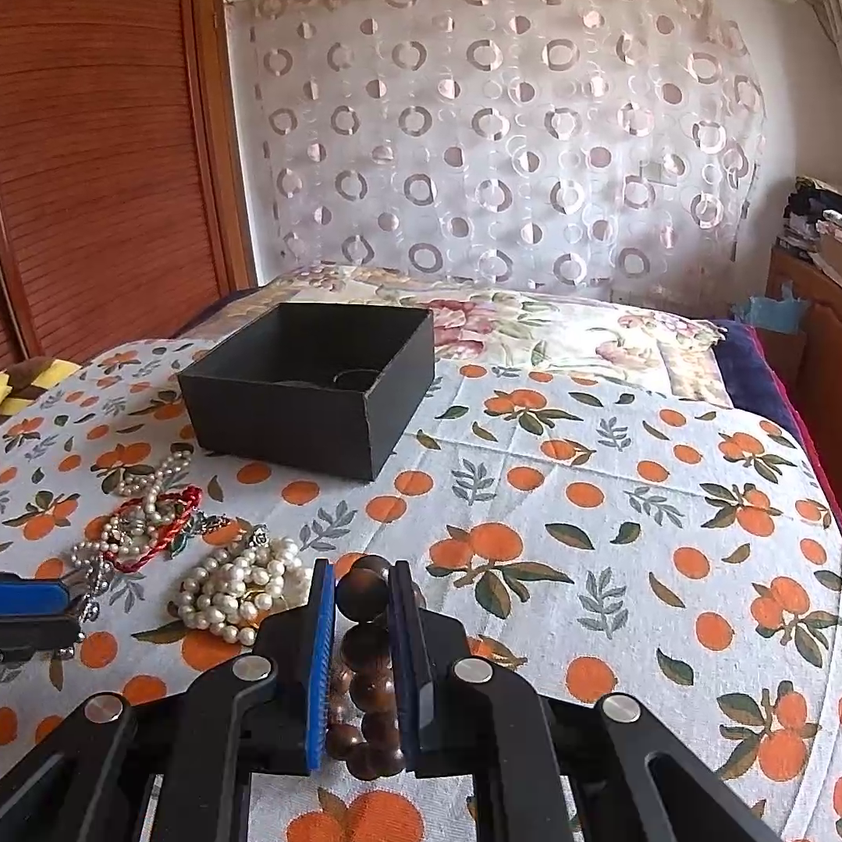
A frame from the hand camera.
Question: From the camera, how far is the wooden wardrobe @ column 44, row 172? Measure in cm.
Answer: 72.2

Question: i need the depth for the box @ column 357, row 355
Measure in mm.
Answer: 362

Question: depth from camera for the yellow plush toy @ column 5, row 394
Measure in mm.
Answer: 557

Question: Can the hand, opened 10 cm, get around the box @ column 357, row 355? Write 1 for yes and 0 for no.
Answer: 0

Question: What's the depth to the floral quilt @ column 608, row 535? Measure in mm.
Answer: 217

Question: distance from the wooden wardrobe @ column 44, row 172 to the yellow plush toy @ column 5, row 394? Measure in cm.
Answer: 56.2

